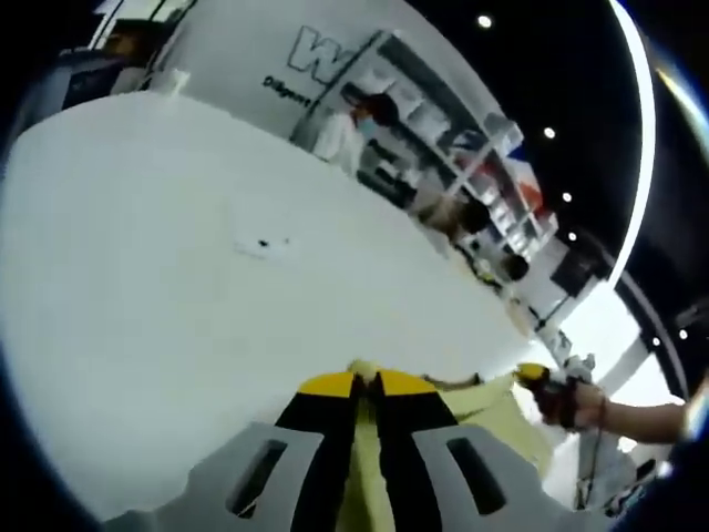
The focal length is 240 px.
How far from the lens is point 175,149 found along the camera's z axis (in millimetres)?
214

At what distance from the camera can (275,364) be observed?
0.412 ft

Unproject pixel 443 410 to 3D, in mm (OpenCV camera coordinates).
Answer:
(30, 52, 70)

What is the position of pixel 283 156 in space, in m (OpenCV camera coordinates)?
(-0.152, -0.215, 0.410)

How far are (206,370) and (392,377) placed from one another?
9.6cm

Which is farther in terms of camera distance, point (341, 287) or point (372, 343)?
point (341, 287)

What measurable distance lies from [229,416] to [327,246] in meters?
0.20

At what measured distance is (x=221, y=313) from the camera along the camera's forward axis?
0.13 meters

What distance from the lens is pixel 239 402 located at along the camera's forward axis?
0.10 m

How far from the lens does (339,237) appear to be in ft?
0.95

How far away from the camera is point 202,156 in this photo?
0.24 m

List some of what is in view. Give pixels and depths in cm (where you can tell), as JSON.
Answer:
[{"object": "wide white table", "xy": [166, 321], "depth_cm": 9.7}, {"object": "pale yellow cloth garment", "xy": [503, 416]}]

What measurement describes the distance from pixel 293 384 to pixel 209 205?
17.8cm

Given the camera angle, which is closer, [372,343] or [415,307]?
[372,343]

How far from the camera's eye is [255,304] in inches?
5.84

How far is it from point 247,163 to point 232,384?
0.31 meters

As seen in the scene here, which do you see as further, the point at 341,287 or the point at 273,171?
the point at 273,171

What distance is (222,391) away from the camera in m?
0.09
